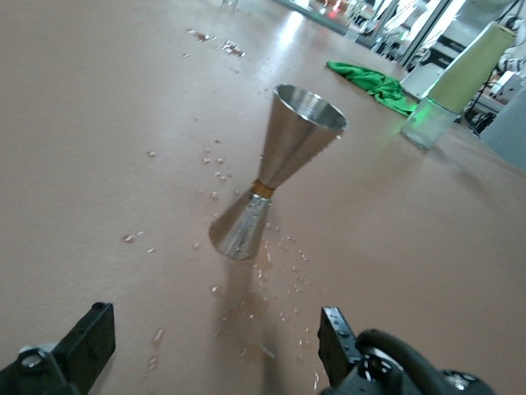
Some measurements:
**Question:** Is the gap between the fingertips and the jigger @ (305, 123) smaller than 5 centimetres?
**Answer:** No

